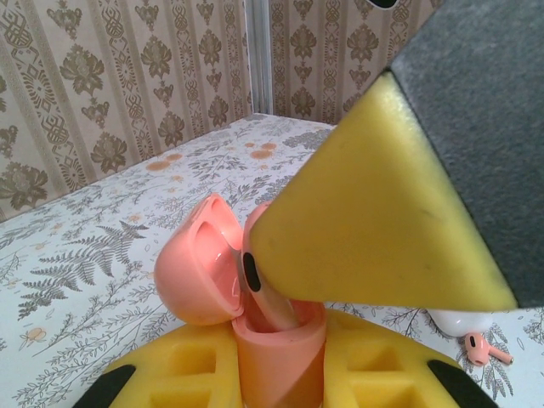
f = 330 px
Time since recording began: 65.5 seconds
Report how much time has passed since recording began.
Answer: 65.5 seconds
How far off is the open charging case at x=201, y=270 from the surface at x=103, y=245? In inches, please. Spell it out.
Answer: fifteen inches
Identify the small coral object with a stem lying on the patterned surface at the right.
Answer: It is a wireless earbud.
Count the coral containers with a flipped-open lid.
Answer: There is one coral container with a flipped-open lid.
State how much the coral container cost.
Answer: Can't tell from the photo.
